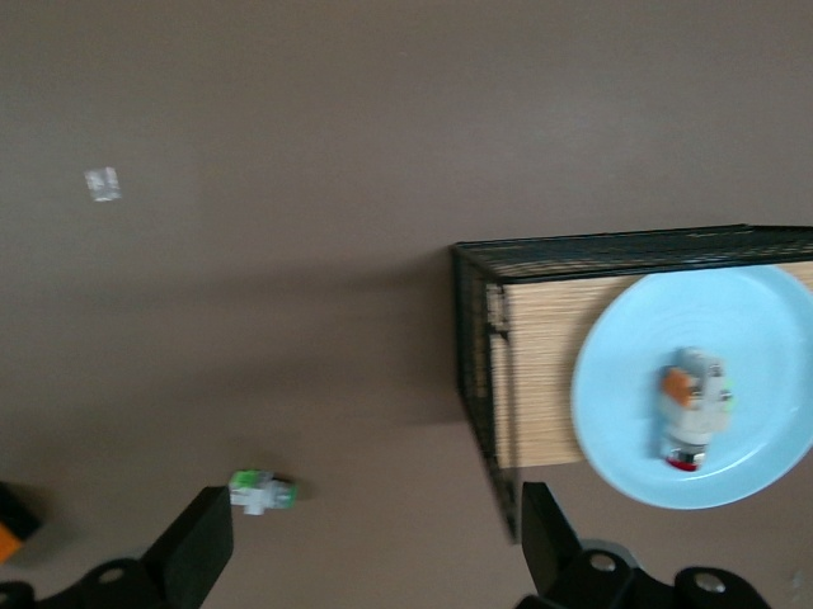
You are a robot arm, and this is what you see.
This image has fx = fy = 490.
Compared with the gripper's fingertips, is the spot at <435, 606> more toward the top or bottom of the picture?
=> bottom
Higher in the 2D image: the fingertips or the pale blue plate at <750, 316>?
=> the pale blue plate at <750, 316>
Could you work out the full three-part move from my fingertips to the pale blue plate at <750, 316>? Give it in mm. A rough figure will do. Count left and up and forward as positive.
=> (-249, +42, +184)
